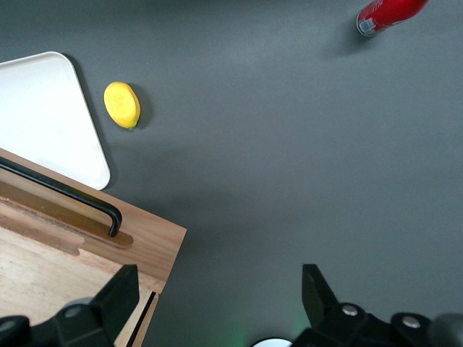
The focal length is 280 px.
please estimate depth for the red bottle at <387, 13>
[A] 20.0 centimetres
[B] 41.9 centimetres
[B]

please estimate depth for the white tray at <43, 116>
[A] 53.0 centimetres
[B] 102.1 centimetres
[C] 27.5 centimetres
[A]

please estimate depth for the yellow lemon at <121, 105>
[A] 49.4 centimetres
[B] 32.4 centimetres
[A]

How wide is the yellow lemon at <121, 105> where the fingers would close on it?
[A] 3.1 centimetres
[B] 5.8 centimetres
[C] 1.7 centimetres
[B]

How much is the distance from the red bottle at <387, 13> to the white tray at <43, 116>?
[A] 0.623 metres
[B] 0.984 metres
[A]

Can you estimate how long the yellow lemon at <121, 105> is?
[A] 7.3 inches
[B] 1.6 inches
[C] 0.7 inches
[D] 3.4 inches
[D]

